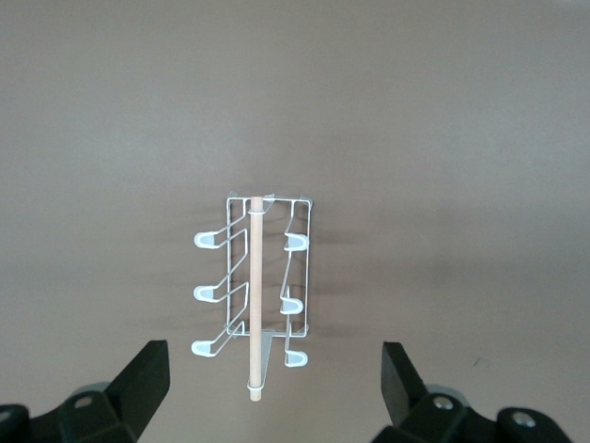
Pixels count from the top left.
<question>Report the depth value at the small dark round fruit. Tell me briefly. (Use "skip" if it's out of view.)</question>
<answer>skip</answer>
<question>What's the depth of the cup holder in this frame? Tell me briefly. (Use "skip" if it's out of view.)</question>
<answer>The distance from the camera to the cup holder is 42.2cm.</answer>
